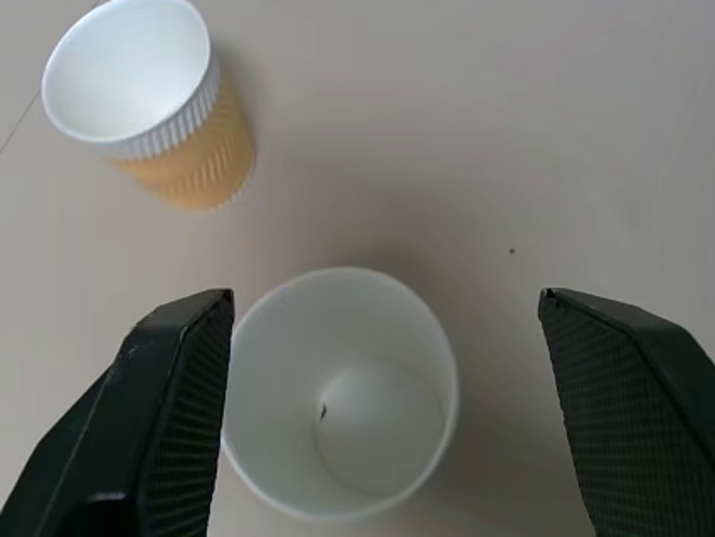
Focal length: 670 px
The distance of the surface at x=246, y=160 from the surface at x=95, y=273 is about 4 in.
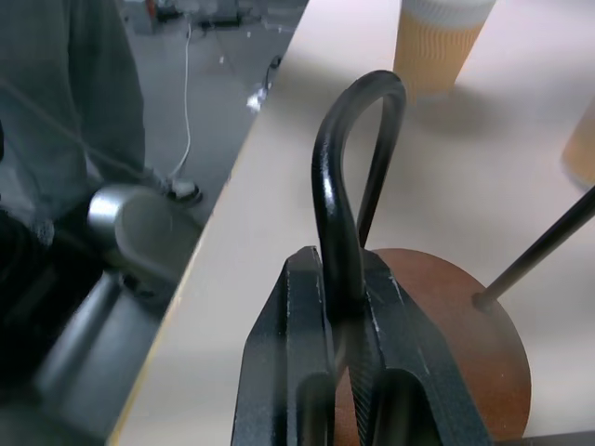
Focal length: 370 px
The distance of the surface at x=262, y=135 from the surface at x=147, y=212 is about 8 in.
